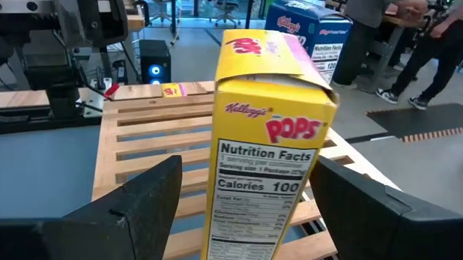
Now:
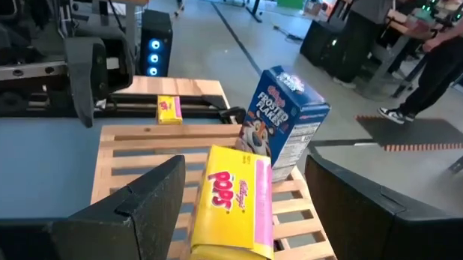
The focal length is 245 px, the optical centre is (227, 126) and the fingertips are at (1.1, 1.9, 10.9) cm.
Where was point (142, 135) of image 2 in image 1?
[148, 106]
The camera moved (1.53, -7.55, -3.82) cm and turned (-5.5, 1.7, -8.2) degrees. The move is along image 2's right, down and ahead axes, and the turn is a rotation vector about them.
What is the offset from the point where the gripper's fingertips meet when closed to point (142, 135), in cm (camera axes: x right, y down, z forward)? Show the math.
Same point in image 1: (148, 106)
Lens distortion: small
With the camera's turn undone = (148, 106) rotated by (5.5, -1.7, 8.2) degrees = (144, 70)
Parallax in y = 70 - 135 = -65 px
Pixels from centre = 70 - 126 = -56 px
Depth = (focal length * move down - pixels from centre * move ahead) / parallax = (245 * (-7.55) - (-56) * (-3.82)) / (-65) = (-1849.75 - 213.92) / (-65) = -2063.67 / (-65) = 31.7 cm
Right of the camera = (x - centre x) * depth / focal length = (142 - 227) * 31.7 / 245 = -11.0 cm
Down from the camera = (y - centre y) * depth / focal length = (135 - 126) * 31.7 / 245 = 1.2 cm
Offset = (right, down, depth) - fingertips = (-11.0, 1.2, 31.7) - (1.1, 1.9, 10.9) = (-12.1, -0.7, 20.8) cm
Between the fingers? no
